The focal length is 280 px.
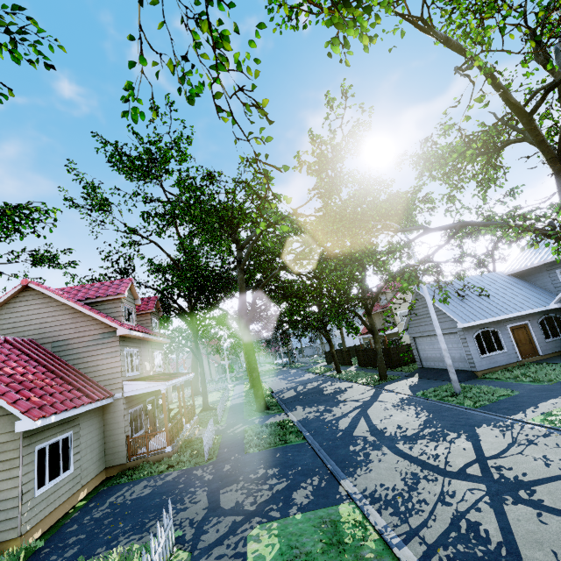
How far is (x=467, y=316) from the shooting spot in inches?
704

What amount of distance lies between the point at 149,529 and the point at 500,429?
11436mm

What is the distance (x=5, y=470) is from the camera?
8.07m

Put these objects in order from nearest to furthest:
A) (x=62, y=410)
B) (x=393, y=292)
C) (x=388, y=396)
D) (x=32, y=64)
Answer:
(x=32, y=64)
(x=62, y=410)
(x=388, y=396)
(x=393, y=292)

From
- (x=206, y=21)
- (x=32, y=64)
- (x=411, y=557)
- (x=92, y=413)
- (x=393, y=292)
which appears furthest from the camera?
(x=393, y=292)

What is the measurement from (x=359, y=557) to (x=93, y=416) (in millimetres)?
11839

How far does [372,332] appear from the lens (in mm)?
23969

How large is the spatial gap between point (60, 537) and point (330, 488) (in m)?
7.73

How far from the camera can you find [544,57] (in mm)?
8242

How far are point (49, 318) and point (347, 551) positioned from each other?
15.5 metres

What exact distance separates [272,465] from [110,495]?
234 inches

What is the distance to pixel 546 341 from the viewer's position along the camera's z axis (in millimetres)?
18266

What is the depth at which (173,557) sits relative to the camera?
20.7 ft

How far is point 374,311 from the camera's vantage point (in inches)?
1497

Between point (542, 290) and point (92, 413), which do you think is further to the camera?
point (542, 290)

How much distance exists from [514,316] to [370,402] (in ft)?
36.8

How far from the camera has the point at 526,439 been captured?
866 centimetres

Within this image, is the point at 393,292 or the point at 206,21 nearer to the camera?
the point at 206,21

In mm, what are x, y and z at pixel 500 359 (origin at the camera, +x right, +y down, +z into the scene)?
(13711, 4954, 17516)

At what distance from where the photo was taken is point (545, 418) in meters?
9.82

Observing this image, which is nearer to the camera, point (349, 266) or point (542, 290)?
point (349, 266)

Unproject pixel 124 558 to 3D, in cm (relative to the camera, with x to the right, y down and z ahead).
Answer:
(-333, 593, 597)

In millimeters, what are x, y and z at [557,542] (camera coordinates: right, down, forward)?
(4814, 4540, 4867)
